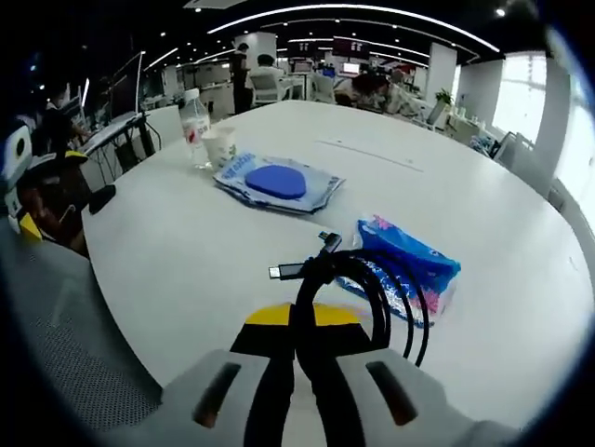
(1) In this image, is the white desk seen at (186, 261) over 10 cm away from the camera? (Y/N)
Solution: Y
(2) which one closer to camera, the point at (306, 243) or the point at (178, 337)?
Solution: the point at (178, 337)
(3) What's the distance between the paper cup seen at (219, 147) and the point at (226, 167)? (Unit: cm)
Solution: ~4.0 cm
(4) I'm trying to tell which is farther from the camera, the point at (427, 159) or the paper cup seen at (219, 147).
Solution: the point at (427, 159)
